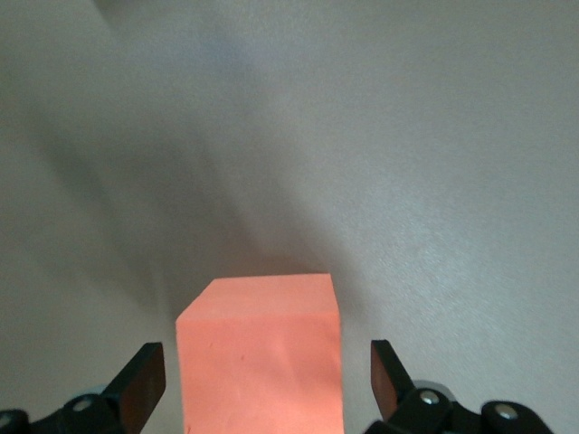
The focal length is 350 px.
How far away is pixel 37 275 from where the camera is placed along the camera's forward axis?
19.0 centimetres

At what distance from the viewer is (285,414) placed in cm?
12.9

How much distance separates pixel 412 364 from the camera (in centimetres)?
18.6

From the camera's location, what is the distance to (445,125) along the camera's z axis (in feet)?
0.58

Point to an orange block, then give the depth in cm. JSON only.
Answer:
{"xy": [260, 348], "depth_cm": 12.8}

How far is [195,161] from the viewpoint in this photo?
182 millimetres

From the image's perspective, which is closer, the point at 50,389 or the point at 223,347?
the point at 223,347

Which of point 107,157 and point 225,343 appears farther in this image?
point 107,157

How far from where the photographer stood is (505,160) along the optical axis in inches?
6.92

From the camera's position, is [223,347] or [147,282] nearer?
[223,347]

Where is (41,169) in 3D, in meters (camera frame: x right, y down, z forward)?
(-0.134, -0.026, 0.185)

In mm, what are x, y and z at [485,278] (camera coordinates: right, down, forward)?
(101, 31, 181)

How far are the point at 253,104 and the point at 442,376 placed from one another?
0.17 m

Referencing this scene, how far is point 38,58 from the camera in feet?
0.59

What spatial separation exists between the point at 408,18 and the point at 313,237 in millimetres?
119

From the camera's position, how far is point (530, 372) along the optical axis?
18.4cm

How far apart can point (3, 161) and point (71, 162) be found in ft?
0.12

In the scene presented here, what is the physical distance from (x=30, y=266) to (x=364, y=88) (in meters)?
0.20
